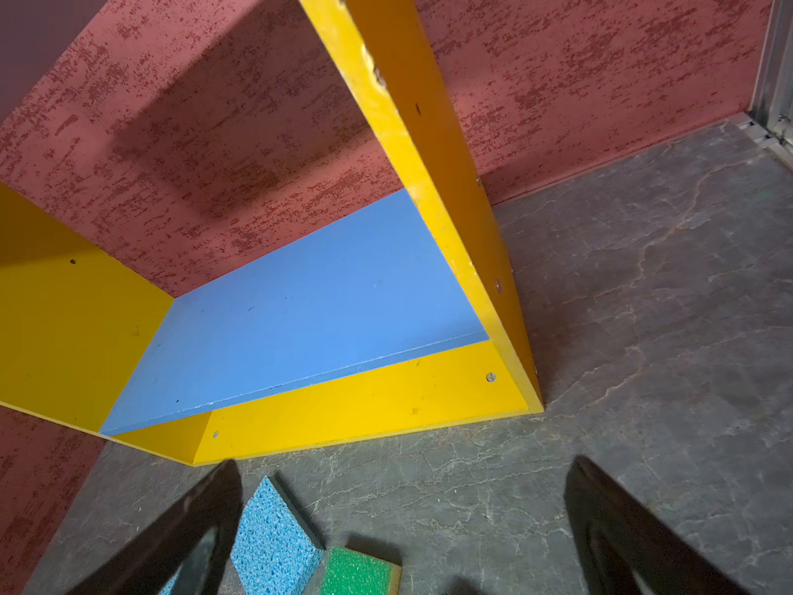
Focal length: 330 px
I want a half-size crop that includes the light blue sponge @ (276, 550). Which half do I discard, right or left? right
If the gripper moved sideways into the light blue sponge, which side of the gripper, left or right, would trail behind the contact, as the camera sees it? right
